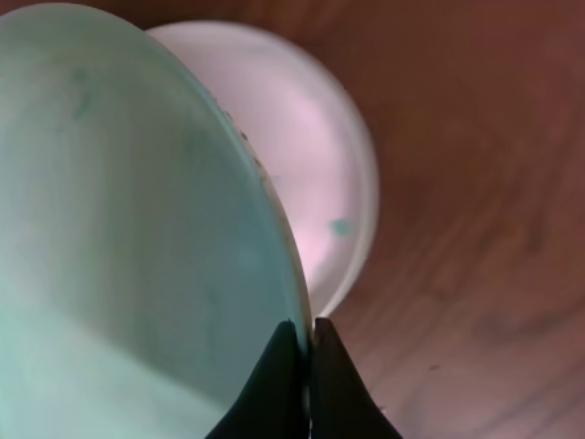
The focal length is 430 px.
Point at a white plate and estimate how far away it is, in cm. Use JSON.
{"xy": [322, 161], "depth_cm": 24.2}
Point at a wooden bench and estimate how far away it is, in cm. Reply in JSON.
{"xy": [540, 161], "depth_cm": 24.3}
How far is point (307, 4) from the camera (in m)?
0.261
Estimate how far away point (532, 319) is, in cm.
23.3
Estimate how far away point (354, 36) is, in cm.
25.7
